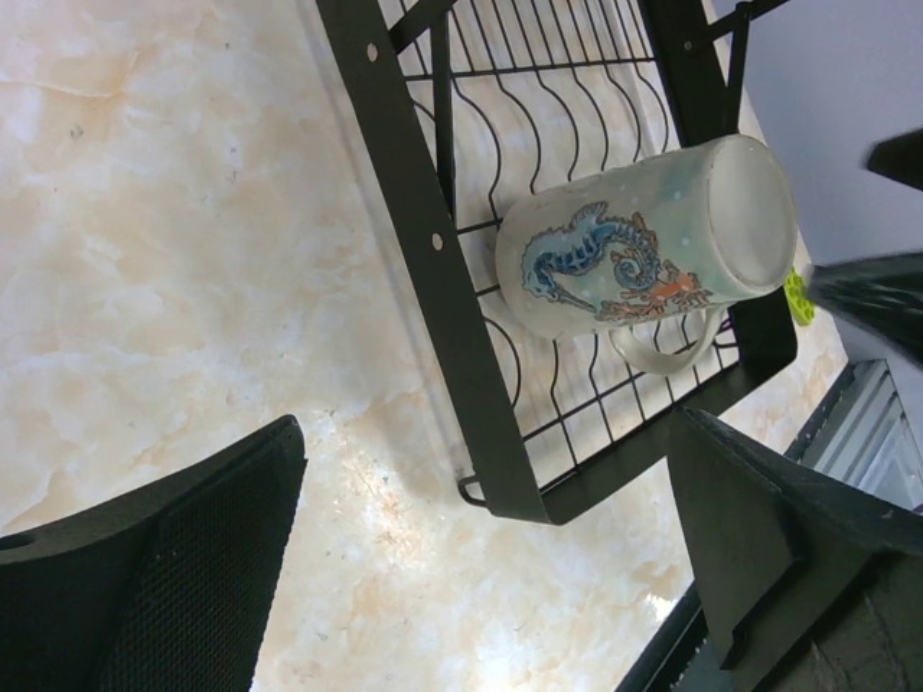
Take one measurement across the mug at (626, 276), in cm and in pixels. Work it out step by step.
Actual size ~ 16.0 cm
Opposite edges: (512, 312), (794, 224)
Size in the image = sqrt((794 - 512)**2 + (312 - 224)**2) = 295 px
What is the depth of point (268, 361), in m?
0.31
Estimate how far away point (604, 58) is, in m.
0.48
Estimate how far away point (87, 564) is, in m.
0.07
